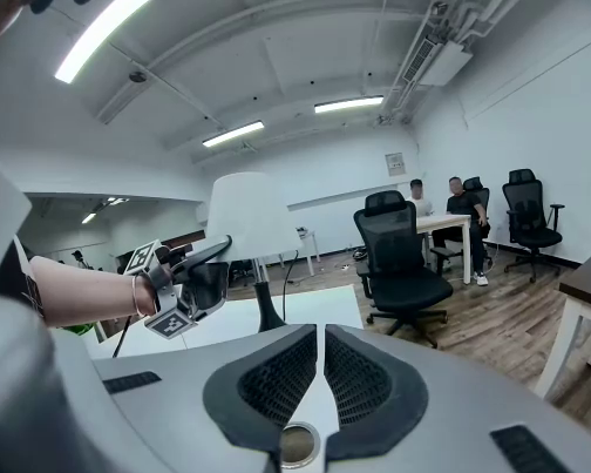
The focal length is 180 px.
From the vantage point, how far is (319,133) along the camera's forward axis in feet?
13.129

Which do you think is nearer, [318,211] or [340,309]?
[340,309]

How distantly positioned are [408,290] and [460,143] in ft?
9.951

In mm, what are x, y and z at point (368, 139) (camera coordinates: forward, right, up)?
(3796, 1742, 2416)

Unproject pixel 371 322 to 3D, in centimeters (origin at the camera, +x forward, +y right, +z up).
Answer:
(138.4, 65.1, -76.5)

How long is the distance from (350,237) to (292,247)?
4.111 meters

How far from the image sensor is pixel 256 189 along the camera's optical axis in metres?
0.324

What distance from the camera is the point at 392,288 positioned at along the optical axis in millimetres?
1069

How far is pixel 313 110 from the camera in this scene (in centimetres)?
337.8

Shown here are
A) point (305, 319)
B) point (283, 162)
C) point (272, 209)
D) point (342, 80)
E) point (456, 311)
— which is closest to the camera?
point (272, 209)

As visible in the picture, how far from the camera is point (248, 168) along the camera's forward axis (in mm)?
4456

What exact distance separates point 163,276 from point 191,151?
514.5 cm

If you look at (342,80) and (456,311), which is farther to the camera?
(342,80)

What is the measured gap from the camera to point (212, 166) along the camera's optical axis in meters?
4.635

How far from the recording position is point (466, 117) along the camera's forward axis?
5.600ft

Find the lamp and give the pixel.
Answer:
[251, 220]

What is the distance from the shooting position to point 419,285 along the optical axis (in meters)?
0.973

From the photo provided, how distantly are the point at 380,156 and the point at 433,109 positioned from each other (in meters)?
1.612
